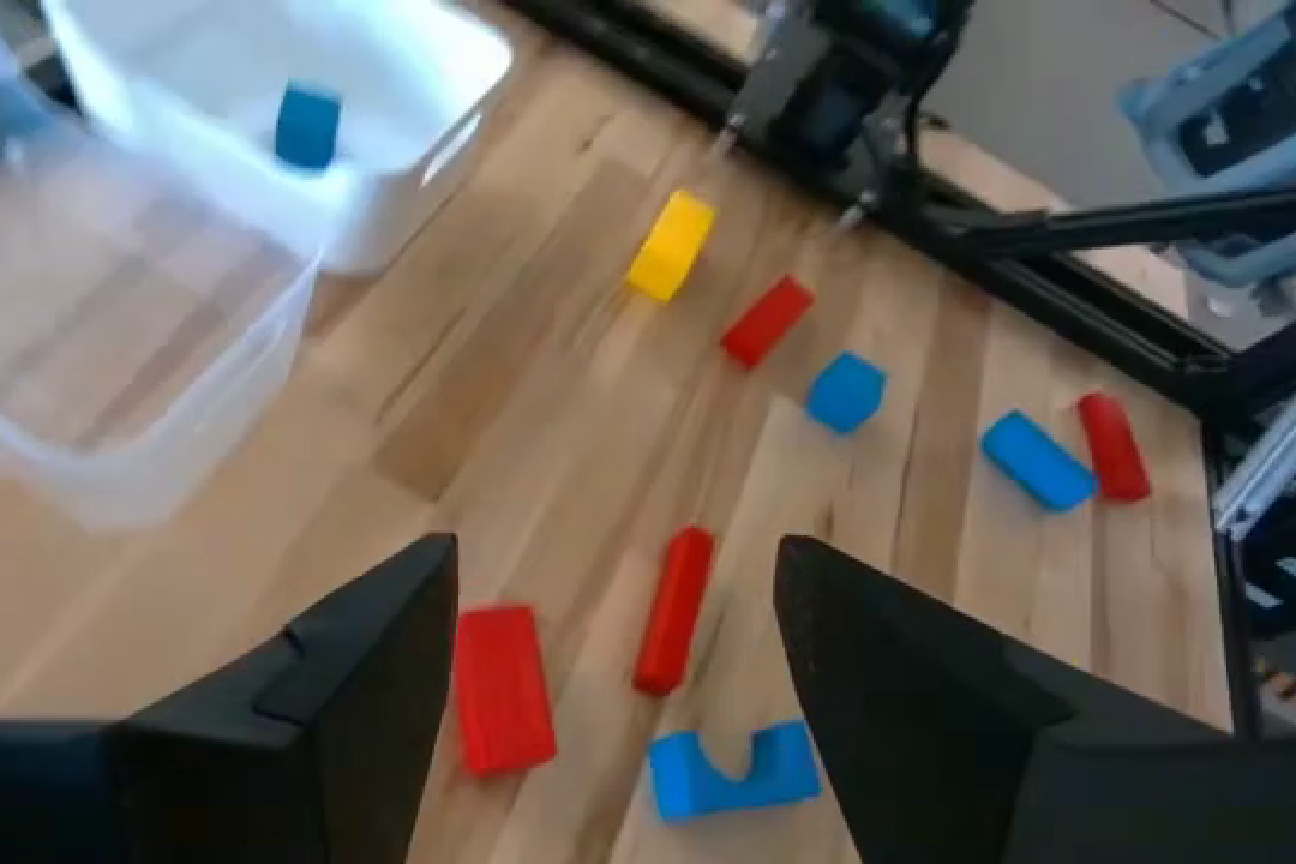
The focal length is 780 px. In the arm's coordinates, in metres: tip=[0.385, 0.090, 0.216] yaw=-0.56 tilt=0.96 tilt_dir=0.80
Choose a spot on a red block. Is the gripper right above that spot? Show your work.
Red block: at (502, 685)
Where the gripper would land: (415, 808)
Gap right in the image ≈ 0.024 m
Gap up in the image ≈ 0.040 m
Image right, in the arm's axes = (cos(yaw), sin(yaw)) = (cos(-0.56), sin(-0.56)) = (0.847, -0.531)
Image up, in the arm's axes = (-sin(yaw), cos(yaw)) = (0.531, 0.847)
Move = gap right × image right + gap up × image up = 0.024 × (0.847, -0.531) + 0.040 × (0.531, 0.847) = (0.042, 0.021) m
New position = tip + move = (0.385, 0.090) + (0.042, 0.021) = (0.427, 0.111) m
Distance to move = √(0.042² + 0.021²) = 0.047 m
Lined up (within 0.02 m)? 0.047 ≥ 0.02, so no
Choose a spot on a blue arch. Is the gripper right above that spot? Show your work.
Blue arch: at (733, 795)
Where the gripper would land: (415, 808)
Gap right in the image ≈ 0.120 m
Gap up in the image ≈ 0.006 m
Image right, in the arm's axes = (cos(yaw), sin(yaw)) = (cos(-0.56), sin(-0.56)) = (0.847, -0.531)
Image up, in the arm's axes = (-sin(yaw), cos(yaw)) = (0.531, 0.847)
Move = gap right × image right + gap up × image up = 0.120 × (0.847, -0.531) + 0.006 × (0.531, 0.847) = (0.105, -0.059) m
New position = tip + move = (0.385, 0.090) + (0.105, -0.059) = (0.490, 0.031) m
Distance to move = √(0.105² + (-0.059)²) = 0.120 m
Lined up (within 0.02 m)? 0.120 ≥ 0.02, so no
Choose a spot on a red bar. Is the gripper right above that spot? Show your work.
Red bar: at (680, 608)
Where the gripper would land: (415, 808)
Gap right in the image ≈ 0.104 m
Gap up in the image ≈ 0.082 m
Image right, in the arm's axes = (cos(yaw), sin(yaw)) = (cos(-0.56), sin(-0.56)) = (0.847, -0.531)
Image up, in the arm's axes = (-sin(yaw), cos(yaw)) = (0.531, 0.847)
Move = gap right × image right + gap up × image up = 0.104 × (0.847, -0.531) + 0.082 × (0.531, 0.847) = (0.132, 0.014) m
New position = tip + move = (0.385, 0.090) + (0.132, 0.014) = (0.517, 0.104) m
Distance to move = √(0.132² + 0.014²) = 0.133 m
Lined up (within 0.02 m)? 0.133 ≥ 0.02, so no
